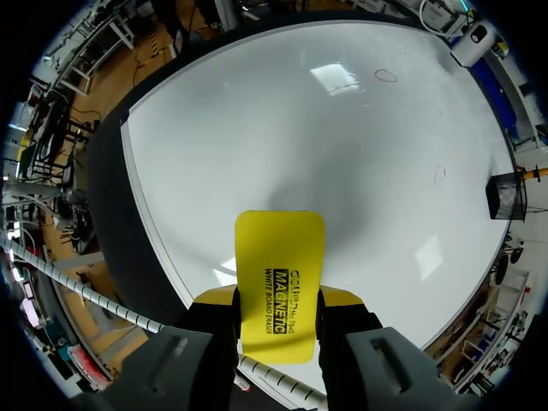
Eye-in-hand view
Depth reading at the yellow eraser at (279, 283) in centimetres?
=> The z-distance from the camera to the yellow eraser at (279, 283) is 8.6 cm.
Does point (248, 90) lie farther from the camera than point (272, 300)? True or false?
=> true
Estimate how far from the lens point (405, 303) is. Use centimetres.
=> In camera coordinates, point (405, 303) has a depth of 16.5 cm.
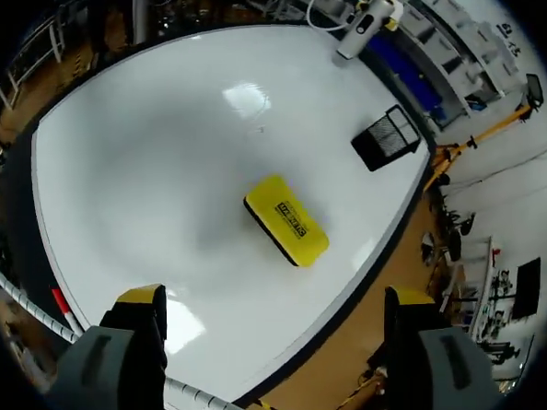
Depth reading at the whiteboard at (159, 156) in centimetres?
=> The z-distance from the camera to the whiteboard at (159, 156) is 21.0 cm.
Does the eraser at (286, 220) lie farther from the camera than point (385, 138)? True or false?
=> false
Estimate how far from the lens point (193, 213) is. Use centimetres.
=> In camera coordinates, point (193, 213) has a depth of 21.0 cm.
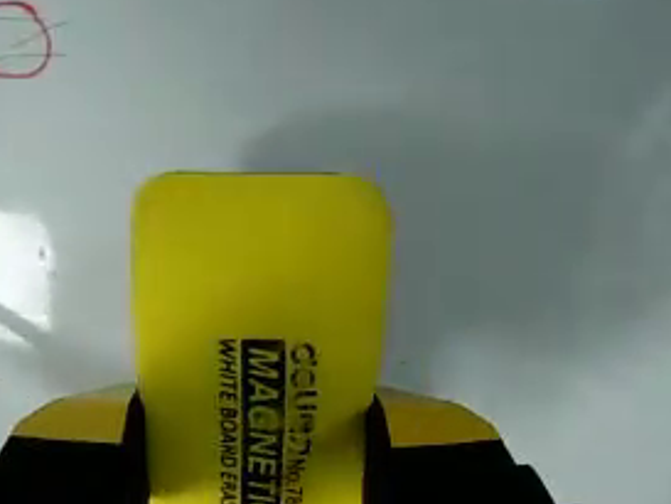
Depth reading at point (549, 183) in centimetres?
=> The z-distance from the camera to point (549, 183) is 16.7 cm.
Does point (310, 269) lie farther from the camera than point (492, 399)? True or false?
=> false
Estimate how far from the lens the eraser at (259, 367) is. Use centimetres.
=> In camera coordinates, the eraser at (259, 367) has a depth of 8.9 cm.
